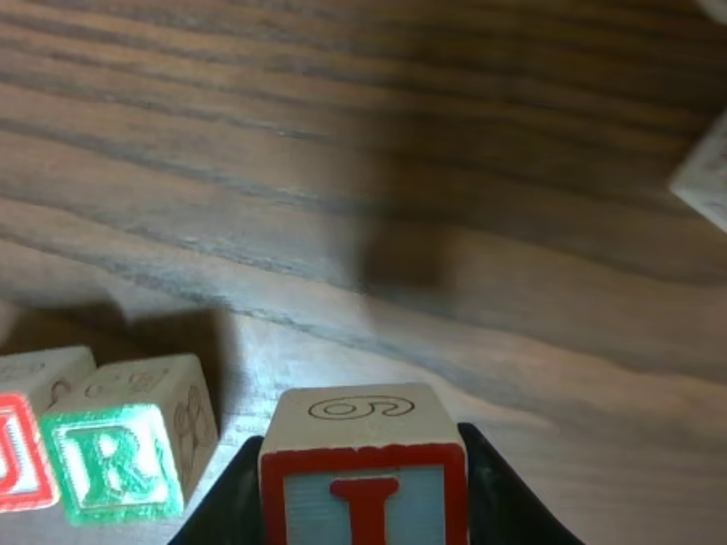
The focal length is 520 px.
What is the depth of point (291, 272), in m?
0.139
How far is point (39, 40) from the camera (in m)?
0.128
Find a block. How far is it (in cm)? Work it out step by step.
Location: (362, 465)
Endpoints: (261, 481), (465, 481)
Span in the image = 465 − 261 = 204 px
Physical span ≈ 3.0 cm
Depth = focal length × physical span ÷ span in the image = 520 × 3.0 ÷ 204 = 7.6 cm
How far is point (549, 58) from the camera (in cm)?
12.4
